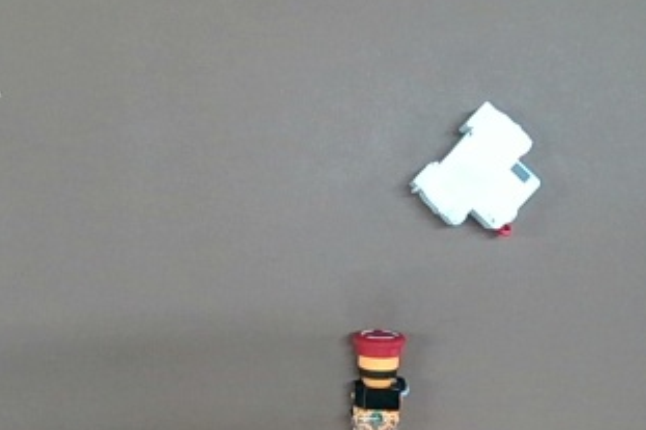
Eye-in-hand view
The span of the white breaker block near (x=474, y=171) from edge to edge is 7.8 centimetres.
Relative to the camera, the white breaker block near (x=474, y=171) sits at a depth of 53.9 centimetres.
